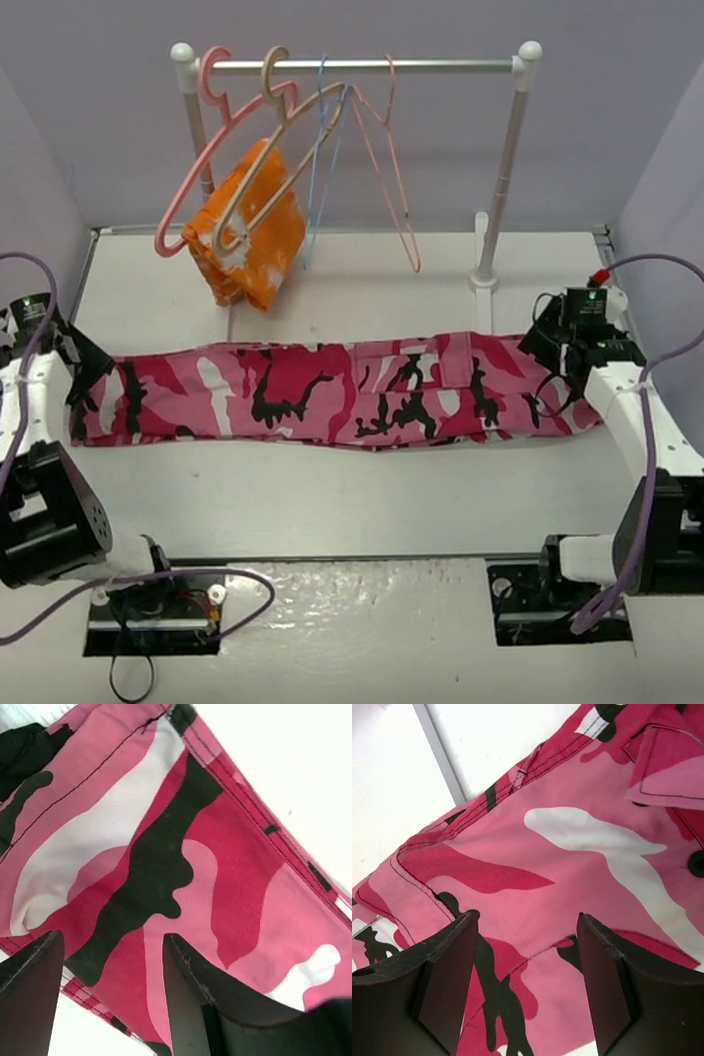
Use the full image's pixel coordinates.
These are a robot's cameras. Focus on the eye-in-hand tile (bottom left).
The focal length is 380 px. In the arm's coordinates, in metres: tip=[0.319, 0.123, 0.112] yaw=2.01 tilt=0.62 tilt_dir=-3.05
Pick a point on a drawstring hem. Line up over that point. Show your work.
Drawstring hem: at (80, 757)
Going straight down, the gripper lands at: (82, 879)
Offset right in the image ≈ 0.000 m
Offset up in the image ≈ 0.072 m
Image right, in the arm's axes = (cos(yaw), sin(yaw)) = (cos(2.01), sin(2.01)) = (-0.425, 0.905)
Image up, in the arm's axes = (-sin(yaw), cos(yaw)) = (-0.905, -0.425)
Move = offset right × image right + offset up × image up = 0.000 × (-0.425, 0.905) + 0.072 × (-0.905, -0.425) = (-0.065, -0.031) m
Goal = tip + move = (0.319, 0.123) + (-0.065, -0.031) = (0.254, 0.092) m
Distance to move = √((-0.065)² + (-0.031)²) = 0.072 m
Already lined up (within 0.02 m)? 0.072 ≥ 0.02, so no
